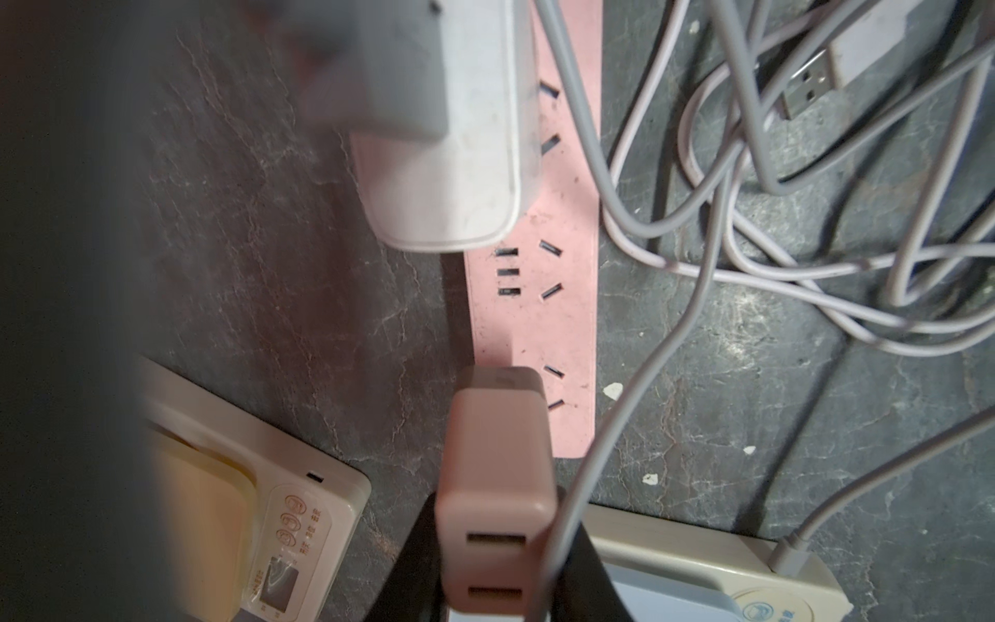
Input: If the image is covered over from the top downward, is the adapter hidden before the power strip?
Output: no
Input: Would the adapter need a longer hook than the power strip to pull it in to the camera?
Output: no
